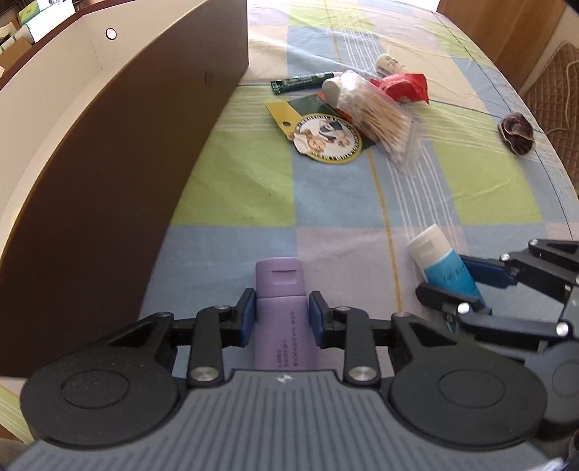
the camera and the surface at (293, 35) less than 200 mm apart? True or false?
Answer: false
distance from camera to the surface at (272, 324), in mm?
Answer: The surface at (272, 324) has a depth from the camera of 129 mm.
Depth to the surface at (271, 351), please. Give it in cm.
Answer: The surface at (271, 351) is at a depth of 12.4 cm.
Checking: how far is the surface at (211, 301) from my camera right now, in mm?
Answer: The camera is separated from the surface at (211, 301) by 171 mm.
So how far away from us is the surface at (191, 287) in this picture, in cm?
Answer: The surface at (191, 287) sits 17.5 cm from the camera.
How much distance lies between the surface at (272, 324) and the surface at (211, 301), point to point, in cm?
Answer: Measured point to point, the surface at (272, 324) and the surface at (211, 301) are 6.0 cm apart.
